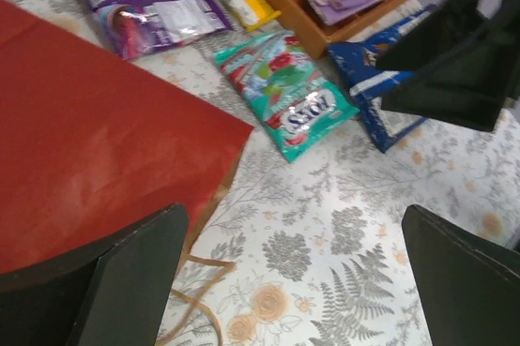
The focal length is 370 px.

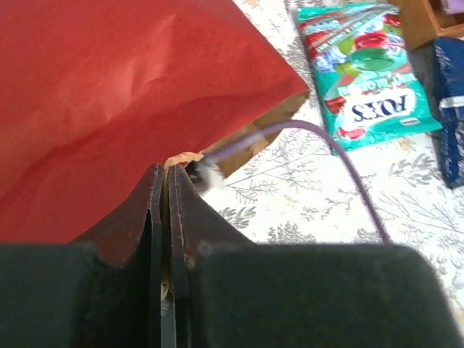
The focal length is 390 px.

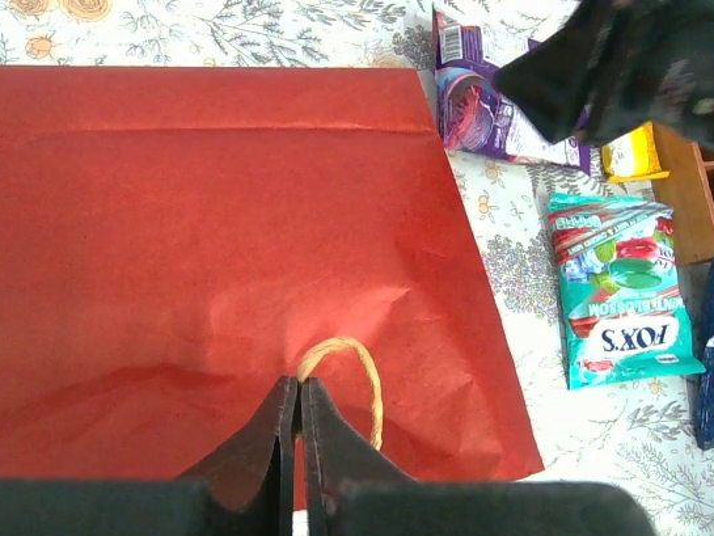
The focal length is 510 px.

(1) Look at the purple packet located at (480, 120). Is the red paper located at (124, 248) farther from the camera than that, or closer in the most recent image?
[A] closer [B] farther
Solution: [A]
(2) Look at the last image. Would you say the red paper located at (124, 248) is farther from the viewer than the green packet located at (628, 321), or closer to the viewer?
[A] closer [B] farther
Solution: [A]
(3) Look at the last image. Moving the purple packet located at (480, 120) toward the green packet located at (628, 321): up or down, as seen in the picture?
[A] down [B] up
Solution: [A]
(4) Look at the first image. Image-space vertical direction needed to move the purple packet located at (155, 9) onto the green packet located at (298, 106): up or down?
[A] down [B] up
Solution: [A]
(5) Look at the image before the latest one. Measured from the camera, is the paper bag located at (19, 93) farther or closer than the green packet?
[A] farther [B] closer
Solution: [B]
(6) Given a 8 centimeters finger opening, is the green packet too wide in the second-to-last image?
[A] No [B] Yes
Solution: [B]
